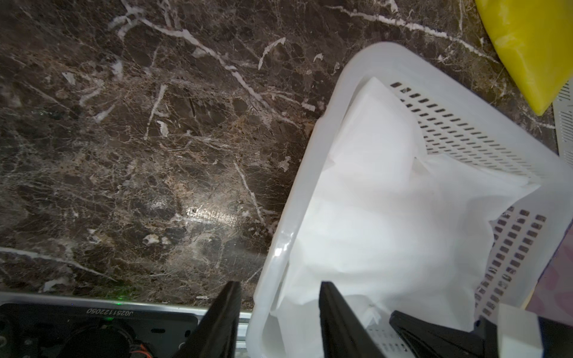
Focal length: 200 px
### How much lateral travel brings the tool tip in line with the raincoat @ (x=387, y=223)? (Unit: m) A rough figure will do.
My estimate is 0.14 m right.

### Would a 0.09 m advance of the TCP along its approach vector fall short of the raincoat @ (x=387, y=223)?
Yes

